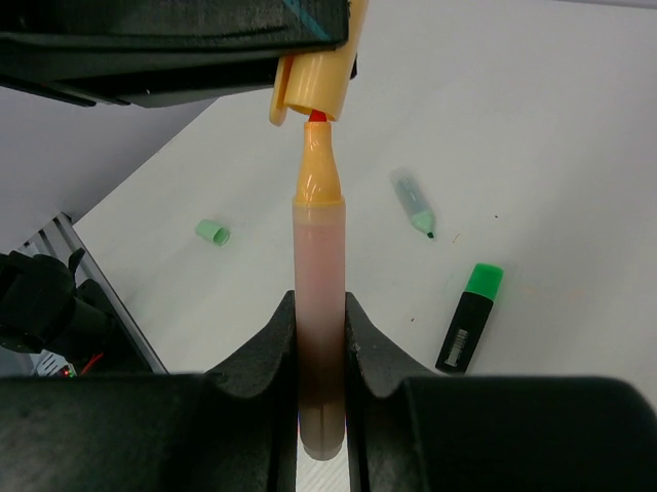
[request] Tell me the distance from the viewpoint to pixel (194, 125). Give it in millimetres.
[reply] 691
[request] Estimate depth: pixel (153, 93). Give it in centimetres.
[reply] 12.6
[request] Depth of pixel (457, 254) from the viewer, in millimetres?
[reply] 394
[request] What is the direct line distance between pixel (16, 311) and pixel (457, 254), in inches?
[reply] 16.6
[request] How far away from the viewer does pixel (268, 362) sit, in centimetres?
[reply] 8.5
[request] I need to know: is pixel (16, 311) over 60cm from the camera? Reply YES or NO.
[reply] NO
